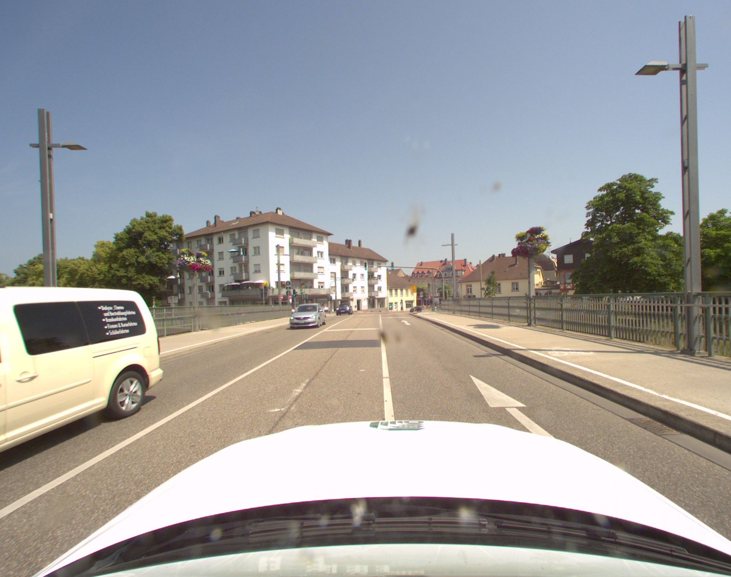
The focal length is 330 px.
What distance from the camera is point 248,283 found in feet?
186

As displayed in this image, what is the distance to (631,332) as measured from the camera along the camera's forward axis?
26.9 ft

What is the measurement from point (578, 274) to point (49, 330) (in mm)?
37963

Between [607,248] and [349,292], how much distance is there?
49.5m

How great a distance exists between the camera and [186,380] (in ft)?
22.8

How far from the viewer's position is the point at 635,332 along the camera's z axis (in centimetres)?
805

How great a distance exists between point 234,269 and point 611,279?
177 feet

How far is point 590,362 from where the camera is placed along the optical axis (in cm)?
632

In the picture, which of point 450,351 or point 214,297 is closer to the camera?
point 450,351

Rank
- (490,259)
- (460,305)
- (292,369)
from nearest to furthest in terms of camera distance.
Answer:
(292,369)
(460,305)
(490,259)

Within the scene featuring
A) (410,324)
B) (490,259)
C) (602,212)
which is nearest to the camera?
(410,324)

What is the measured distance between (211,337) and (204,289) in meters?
53.9

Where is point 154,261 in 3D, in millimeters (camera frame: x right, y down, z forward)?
(-34112, -4248, 57359)

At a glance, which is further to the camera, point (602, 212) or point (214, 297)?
point (214, 297)

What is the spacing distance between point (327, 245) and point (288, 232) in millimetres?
9421

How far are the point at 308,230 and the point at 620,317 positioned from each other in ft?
184

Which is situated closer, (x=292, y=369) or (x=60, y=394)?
(x=60, y=394)

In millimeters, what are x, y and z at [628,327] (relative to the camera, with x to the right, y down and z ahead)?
(7021, 1023, 8314)

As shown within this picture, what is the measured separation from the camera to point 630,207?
92.2ft

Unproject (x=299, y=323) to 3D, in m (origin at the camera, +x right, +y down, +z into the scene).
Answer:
(-3.75, 2.01, 19.65)

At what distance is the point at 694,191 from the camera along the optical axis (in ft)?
21.2

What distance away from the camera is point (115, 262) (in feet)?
215

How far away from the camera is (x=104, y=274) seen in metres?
58.6
